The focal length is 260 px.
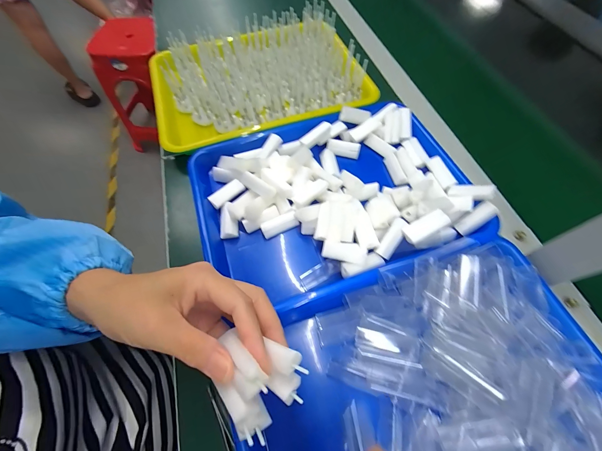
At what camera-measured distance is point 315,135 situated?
0.361 m

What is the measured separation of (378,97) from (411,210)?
0.209 m

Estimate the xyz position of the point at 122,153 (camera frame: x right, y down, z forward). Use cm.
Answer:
(-84.4, -34.2, 124.1)

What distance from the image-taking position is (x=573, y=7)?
116.1cm

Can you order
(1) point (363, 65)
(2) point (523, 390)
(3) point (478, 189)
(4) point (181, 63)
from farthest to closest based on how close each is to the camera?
(4) point (181, 63) > (1) point (363, 65) > (3) point (478, 189) > (2) point (523, 390)

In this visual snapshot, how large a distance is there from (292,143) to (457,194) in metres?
0.225

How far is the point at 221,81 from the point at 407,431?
1.665ft

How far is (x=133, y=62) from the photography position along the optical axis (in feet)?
3.079

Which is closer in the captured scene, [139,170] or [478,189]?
[478,189]

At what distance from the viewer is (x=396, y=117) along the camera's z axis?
37.9 centimetres

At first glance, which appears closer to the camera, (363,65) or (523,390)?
(523,390)

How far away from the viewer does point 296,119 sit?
38.3cm

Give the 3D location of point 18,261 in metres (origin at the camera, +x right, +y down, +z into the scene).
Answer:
(-0.228, 0.029, 0.212)

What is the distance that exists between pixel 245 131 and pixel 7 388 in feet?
1.093

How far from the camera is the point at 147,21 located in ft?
3.113

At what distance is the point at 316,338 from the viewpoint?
0.885ft

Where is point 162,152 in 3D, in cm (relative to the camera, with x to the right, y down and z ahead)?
(-20.2, -10.7, 38.3)

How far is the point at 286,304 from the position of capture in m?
0.262

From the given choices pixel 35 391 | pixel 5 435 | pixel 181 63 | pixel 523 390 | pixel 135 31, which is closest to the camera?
pixel 5 435

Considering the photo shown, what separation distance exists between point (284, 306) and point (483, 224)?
9.59 inches

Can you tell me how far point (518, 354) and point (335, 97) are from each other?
382mm

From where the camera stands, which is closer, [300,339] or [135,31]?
[300,339]

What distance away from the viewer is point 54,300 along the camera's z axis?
0.652 feet
